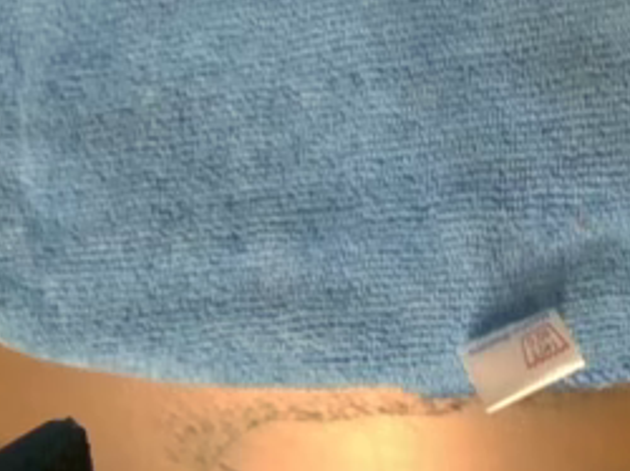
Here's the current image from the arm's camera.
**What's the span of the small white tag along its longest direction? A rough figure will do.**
24 millimeters.

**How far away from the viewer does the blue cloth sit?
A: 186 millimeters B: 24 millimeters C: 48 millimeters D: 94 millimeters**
A: 186 millimeters

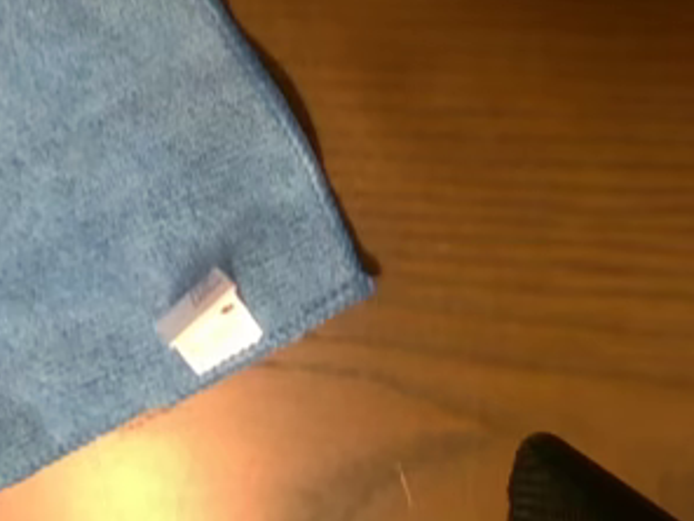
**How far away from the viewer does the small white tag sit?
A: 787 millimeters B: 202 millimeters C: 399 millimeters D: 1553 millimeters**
B: 202 millimeters

